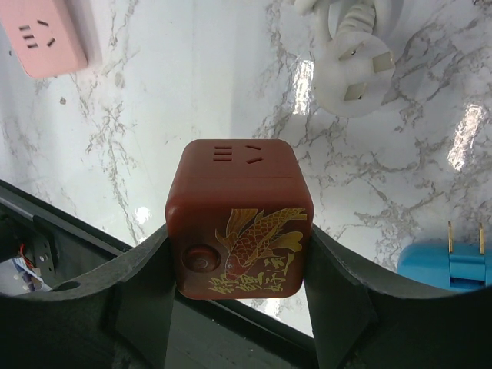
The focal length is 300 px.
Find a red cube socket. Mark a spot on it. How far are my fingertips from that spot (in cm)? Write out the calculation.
Where the fingertips would meet: pixel (240, 227), depth ~ 14.9 cm
Red cube socket: pixel (240, 211), depth ~ 10.9 cm
Forward = object depth - fingertip depth = 10.9 - 14.9 = -4.0 cm
Right of the fingertips ~ 0.0 cm
Down from the fingertips ~ -1.1 cm
Total distance = sqrt(forward**2 + right**2 + down**2) = sqrt((-4.0)**2 + 0.0**2 + (-1.1)**2) = 4.1 cm
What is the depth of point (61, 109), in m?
0.308
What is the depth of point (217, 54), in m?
0.198
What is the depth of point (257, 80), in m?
0.190
